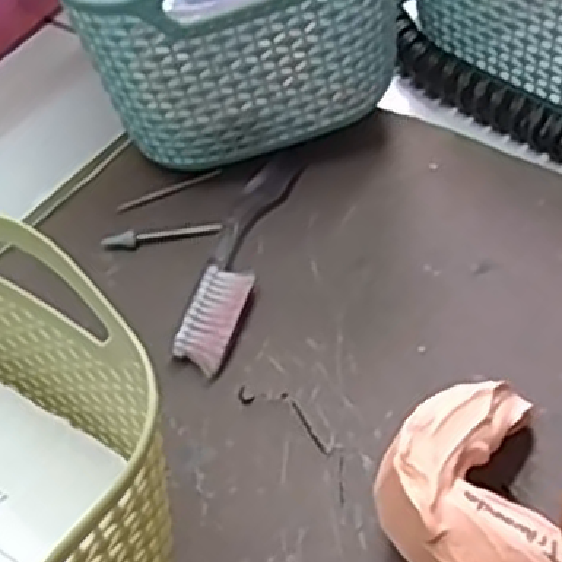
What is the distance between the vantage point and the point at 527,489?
0.274m

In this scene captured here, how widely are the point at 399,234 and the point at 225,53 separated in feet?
0.287

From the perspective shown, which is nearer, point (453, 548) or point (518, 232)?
point (453, 548)

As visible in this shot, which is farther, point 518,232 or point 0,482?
point 518,232

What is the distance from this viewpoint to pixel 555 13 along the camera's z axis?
1.112 ft

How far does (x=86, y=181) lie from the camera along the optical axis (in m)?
0.370

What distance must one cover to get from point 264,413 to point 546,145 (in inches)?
6.02

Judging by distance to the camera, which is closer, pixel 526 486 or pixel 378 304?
pixel 526 486

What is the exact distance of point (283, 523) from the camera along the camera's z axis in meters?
0.270

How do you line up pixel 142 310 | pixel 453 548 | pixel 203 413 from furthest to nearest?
pixel 142 310
pixel 203 413
pixel 453 548

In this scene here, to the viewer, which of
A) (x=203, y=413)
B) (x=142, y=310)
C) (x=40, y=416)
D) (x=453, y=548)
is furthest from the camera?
(x=142, y=310)

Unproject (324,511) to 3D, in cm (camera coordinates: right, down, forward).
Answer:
(1.2, 6.5, 27.2)

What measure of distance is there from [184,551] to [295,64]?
162 millimetres

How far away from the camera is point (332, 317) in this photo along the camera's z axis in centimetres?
31.6

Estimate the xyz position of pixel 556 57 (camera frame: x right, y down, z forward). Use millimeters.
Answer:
(99, -81, 352)

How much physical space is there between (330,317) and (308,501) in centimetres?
6.6

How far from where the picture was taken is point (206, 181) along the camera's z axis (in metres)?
0.359

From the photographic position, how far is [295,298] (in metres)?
0.322

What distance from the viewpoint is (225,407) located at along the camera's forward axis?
294mm

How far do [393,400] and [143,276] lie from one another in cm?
9.7

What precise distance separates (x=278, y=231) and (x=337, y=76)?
5.8 centimetres

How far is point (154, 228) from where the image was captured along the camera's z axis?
343mm

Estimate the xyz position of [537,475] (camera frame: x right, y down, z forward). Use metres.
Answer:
(0.072, 0.055, 0.277)
